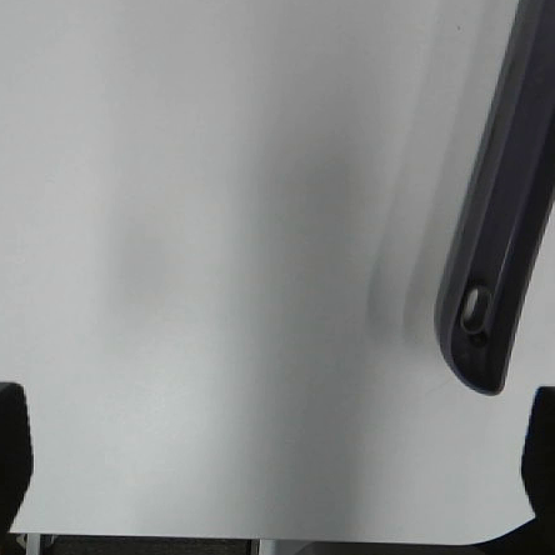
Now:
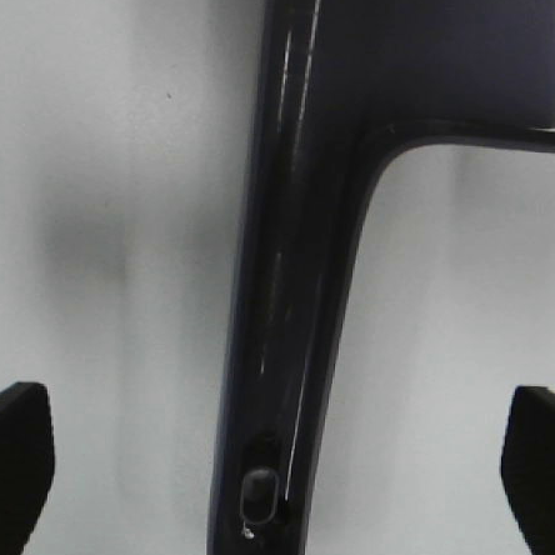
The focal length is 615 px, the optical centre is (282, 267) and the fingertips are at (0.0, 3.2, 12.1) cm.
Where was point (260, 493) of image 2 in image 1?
[476, 309]
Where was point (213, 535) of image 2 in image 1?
[449, 328]
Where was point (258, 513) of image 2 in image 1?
[473, 325]
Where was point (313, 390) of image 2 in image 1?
[524, 241]
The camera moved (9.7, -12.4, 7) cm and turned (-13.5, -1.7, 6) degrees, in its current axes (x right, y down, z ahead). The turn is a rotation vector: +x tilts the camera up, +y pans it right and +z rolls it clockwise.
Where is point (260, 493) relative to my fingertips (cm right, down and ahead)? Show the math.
Match in image 1: (476, 309)
Lens distortion: small
Corrected for the turn = (476, 309) rotated by (13.5, 1.7, -6) degrees = (495, 141)
Disparity in y = 141 − 493 = -352 px
Pixels from centre = 141 − 267 = -126 px
Depth = (focal length × move down − pixels from centre × move ahead) / disparity = (615 × (-12.4) − (-126) × 7) / (-352) = (-7626 − (-882)) / (-352) = -6744 / (-352) = 19.2 cm
Right of the camera = (x − centre x) × depth / focal length = (260 − 282) × 19.2 / 615 = -0.7 cm
Down from the camera = (y − centre y) × depth / focal length = (493 − 267) × 19.2 / 615 = 7.1 cm
From the fingertips = (right, down, depth) − fingertips = (-0.7, 7.1, 19.2) − (0.0, 3.2, 12.1) = (-0.7, 3.9, 7.1) cm
Would the fingertips close on that exact spot? no
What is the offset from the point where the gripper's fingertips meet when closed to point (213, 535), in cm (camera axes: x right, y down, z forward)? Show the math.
Match in image 1: (449, 328)
Lens distortion: small
Corrected for the turn = (449, 328) rotated by (13.5, 1.7, -6) degrees = (468, 163)
Disparity in y = 163 − 535 = -372 px
Pixels from centre = 163 − 267 = -104 px
Depth = (focal length × move down − pixels from centre × move ahead) / disparity = (615 × (-12.4) − (-104) × 7) / (-372) = (-7626 − (-728)) / (-372) = -6898 / (-372) = 18.5 cm
Right of the camera = (x − centre x) × depth / focal length = (213 − 282) × 18.5 / 615 = -2.1 cm
Down from the camera = (y − centre y) × depth / focal length = (535 − 267) × 18.5 / 615 = 8.1 cm
From the fingertips = (right, down, depth) − fingertips = (-2.1, 8.1, 18.5) − (0.0, 3.2, 12.1) = (-2.1, 4.9, 6.4) cm
Would the fingertips close on that exact spot? no
